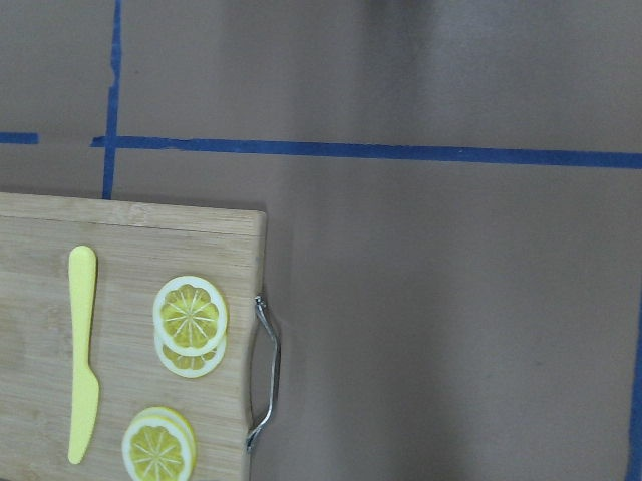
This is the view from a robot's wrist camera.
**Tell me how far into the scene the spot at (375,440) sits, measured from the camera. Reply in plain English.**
Looks like 33.9 centimetres.

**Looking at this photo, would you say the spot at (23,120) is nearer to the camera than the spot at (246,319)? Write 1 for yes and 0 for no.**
0

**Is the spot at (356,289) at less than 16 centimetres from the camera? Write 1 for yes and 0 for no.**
0

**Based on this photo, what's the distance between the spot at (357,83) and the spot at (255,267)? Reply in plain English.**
roughly 15.4 centimetres

